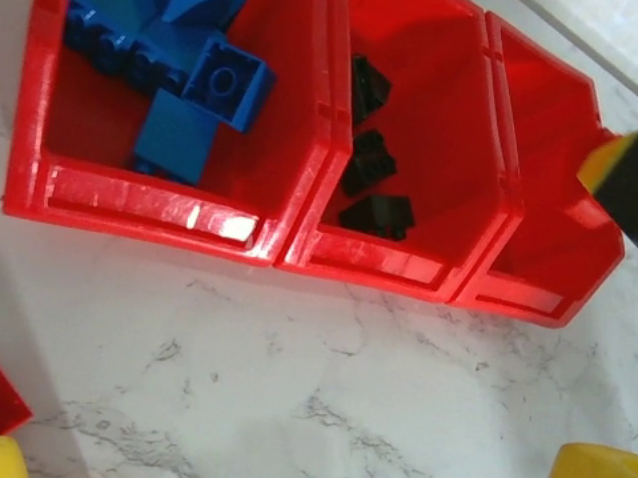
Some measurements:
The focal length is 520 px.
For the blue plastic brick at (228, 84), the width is 37 mm.
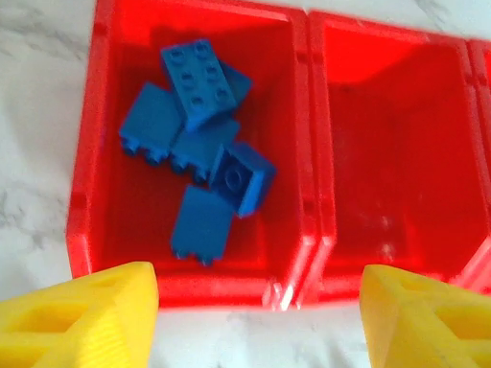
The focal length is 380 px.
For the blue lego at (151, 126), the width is 32 mm.
